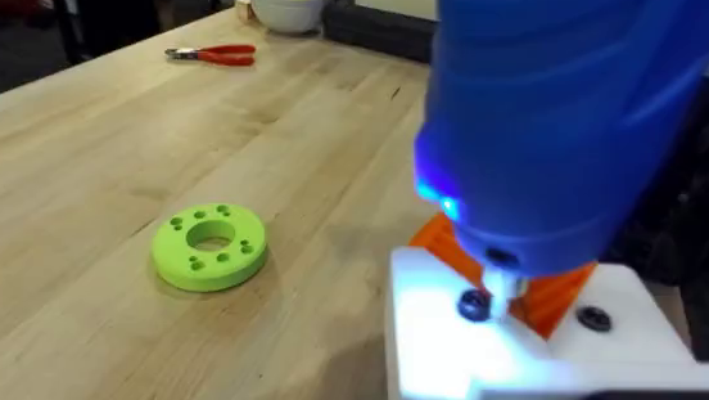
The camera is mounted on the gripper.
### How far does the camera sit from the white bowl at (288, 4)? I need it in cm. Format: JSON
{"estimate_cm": 78}

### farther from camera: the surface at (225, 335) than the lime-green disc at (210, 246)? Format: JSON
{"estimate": false}

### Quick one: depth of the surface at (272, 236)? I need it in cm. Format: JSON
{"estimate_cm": 41}

